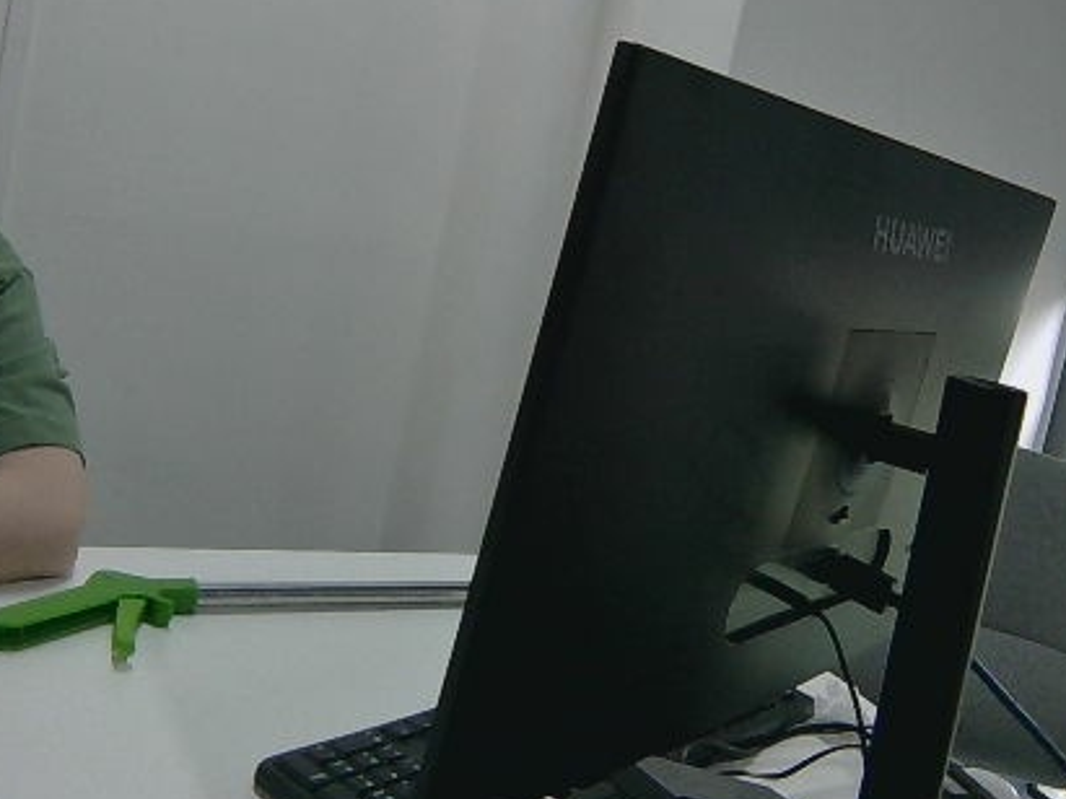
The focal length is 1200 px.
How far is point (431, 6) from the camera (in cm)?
232.7
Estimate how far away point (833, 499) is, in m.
0.648
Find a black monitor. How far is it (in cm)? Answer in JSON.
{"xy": [779, 276], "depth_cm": 53.8}
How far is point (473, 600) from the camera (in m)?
0.457
